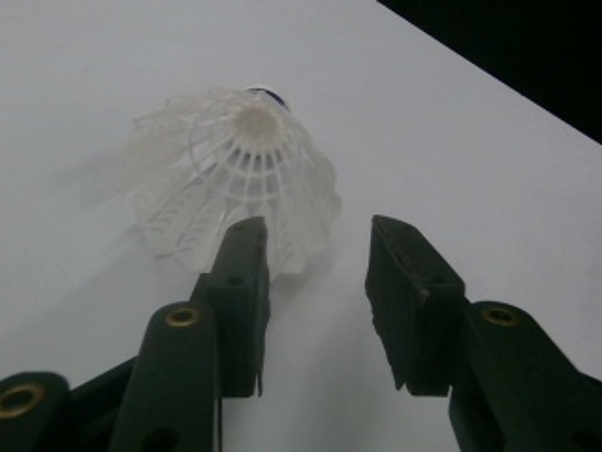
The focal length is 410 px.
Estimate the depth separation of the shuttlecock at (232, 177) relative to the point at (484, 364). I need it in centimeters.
6.2 centimetres
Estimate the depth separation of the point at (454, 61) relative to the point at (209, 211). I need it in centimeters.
15.9 centimetres
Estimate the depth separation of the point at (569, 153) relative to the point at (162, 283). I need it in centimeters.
13.6 centimetres
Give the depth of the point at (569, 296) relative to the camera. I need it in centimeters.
18.4 centimetres
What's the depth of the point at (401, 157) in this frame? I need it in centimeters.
20.3 centimetres
